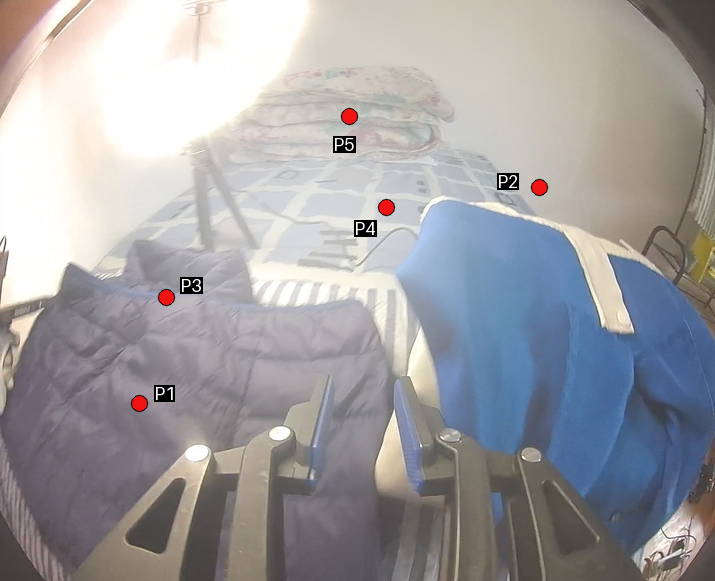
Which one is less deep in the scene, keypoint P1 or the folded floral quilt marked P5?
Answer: keypoint P1
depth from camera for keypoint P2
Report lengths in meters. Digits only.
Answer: 0.982
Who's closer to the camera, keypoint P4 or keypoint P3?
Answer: keypoint P3
